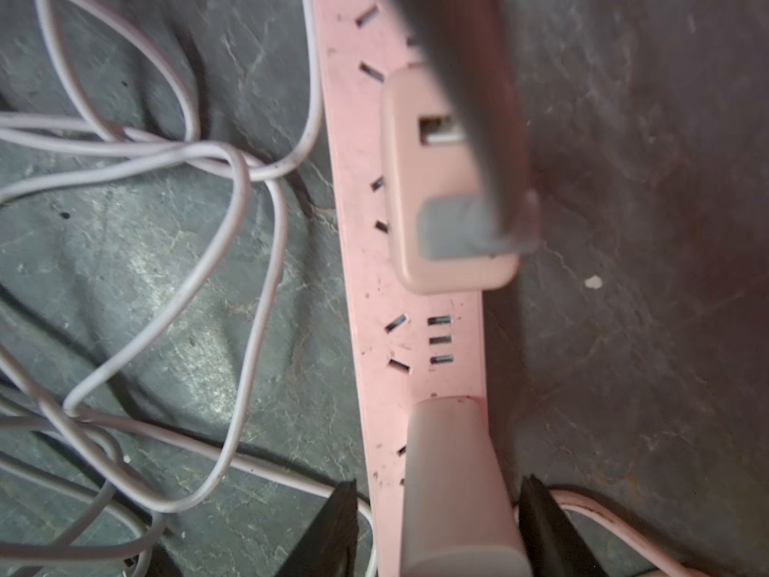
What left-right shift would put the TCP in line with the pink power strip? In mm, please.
7 mm left
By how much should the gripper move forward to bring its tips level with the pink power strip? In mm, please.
41 mm
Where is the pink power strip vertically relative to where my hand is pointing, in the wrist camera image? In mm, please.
23 mm up
